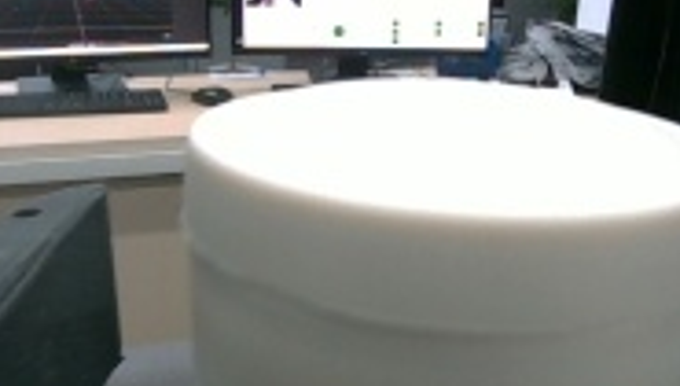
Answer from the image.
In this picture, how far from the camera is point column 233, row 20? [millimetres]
1798 millimetres
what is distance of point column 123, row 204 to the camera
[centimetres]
133.3 centimetres
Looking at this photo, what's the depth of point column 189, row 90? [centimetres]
170.6 centimetres
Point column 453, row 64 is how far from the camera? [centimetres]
191.4 centimetres
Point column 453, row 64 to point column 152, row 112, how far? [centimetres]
76.6 centimetres
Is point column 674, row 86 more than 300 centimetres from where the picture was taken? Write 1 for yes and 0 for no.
0
